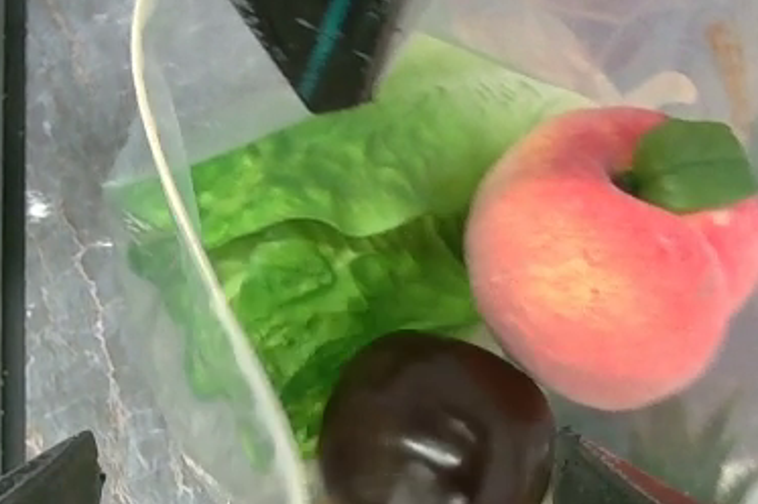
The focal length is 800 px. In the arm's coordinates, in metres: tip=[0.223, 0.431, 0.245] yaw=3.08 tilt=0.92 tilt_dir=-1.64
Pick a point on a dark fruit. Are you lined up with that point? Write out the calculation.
Dark fruit: at (435, 442)
Going straight down, the gripper lands at: (325, 439)
Offset right in the image: about 0.027 m
Offset up in the image: about 0.000 m
Image right, in the arm's axes = (cos(yaw), sin(yaw)) = (cos(3.08), sin(3.08)) = (-0.998, 0.062)
Image up, in the arm's axes = (-sin(yaw), cos(yaw)) = (-0.062, -0.998)
Move = offset right * image right + offset up * image up = 0.027 * (-0.998, 0.062) + 0.000 * (-0.062, -0.998) = (-0.027, 0.002) m
New position = tip + move = (0.223, 0.431) + (-0.027, 0.002) = (0.196, 0.433) m
Distance to move = sqrt((-0.027)^2 + 0.002^2) = 0.027 m
Lined up (within 0.02 m)? 0.027 >= 0.02, so no
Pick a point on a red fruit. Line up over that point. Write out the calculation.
Red fruit: at (598, 285)
Going straight down, the gripper lands at: (325, 439)
Offset right in the image: about 0.061 m
Offset up in the image: about 0.035 m
Image right, in the arm's axes = (cos(yaw), sin(yaw)) = (cos(3.08), sin(3.08)) = (-0.998, 0.062)
Image up, in the arm's axes = (-sin(yaw), cos(yaw)) = (-0.062, -0.998)
Move = offset right * image right + offset up * image up = 0.061 * (-0.998, 0.062) + 0.035 * (-0.062, -0.998) = (-0.063, -0.031) m
New position = tip + move = (0.223, 0.431) + (-0.063, -0.031) = (0.160, 0.400) m
Distance to move = sqrt((-0.063)^2 + (-0.031)^2) = 0.070 m
Lined up before the move (within 0.02 m)? 0.070 >= 0.02, so no
